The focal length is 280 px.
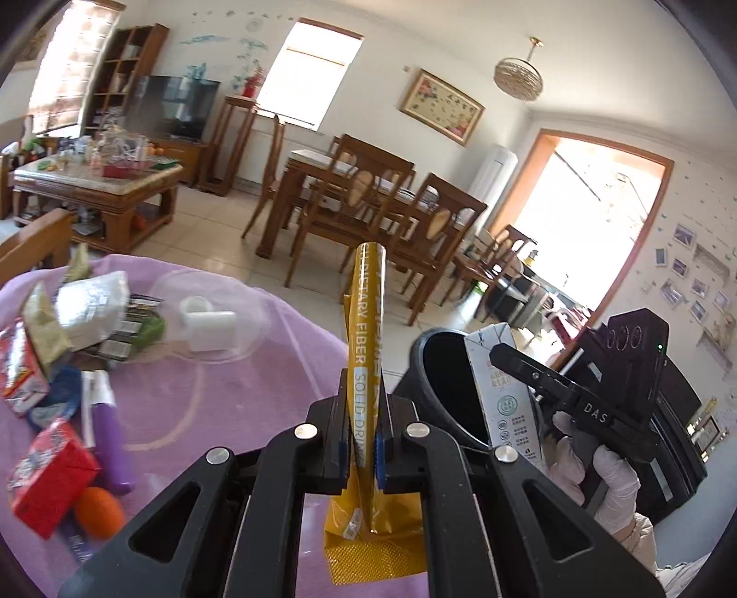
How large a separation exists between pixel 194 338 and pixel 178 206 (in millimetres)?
2514

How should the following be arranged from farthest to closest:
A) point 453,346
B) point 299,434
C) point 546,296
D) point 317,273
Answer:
1. point 546,296
2. point 317,273
3. point 453,346
4. point 299,434

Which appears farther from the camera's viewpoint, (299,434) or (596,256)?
(596,256)

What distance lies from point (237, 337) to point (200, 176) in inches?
122.48

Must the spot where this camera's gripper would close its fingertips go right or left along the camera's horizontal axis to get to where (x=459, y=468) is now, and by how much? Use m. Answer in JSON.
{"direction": "right", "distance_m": 0.024}

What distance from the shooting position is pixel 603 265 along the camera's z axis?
310.7 centimetres

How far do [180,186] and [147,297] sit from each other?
10.054 ft

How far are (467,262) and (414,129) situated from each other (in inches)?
71.14

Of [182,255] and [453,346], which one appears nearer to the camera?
[453,346]

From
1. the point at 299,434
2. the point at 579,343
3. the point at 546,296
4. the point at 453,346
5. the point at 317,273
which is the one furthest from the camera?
the point at 546,296

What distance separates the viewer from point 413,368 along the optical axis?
0.395 m

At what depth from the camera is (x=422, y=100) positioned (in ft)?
8.944

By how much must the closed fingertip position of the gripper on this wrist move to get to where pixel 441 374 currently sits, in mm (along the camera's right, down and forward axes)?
(157, 96, 405)

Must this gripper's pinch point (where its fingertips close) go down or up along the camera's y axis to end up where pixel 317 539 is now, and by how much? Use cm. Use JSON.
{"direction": "down", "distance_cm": 13.6}

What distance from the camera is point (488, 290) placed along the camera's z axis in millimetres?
2659

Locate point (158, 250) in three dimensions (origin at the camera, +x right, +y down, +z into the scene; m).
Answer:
(-1.313, -0.371, 1.474)

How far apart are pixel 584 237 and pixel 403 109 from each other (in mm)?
3375

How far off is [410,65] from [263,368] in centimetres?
376.4

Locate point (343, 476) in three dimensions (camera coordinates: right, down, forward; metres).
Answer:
(-0.005, 0.043, 0.063)

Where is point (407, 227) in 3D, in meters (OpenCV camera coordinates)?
(0.293, -0.512, 1.739)

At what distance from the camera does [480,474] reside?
0.207 feet

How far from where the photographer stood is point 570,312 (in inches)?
105.14

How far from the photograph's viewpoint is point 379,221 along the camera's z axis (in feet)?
5.423

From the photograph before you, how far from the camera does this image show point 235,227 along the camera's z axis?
2170mm

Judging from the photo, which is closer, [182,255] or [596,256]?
[182,255]

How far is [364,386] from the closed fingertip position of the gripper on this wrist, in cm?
4.8

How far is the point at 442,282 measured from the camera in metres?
3.164
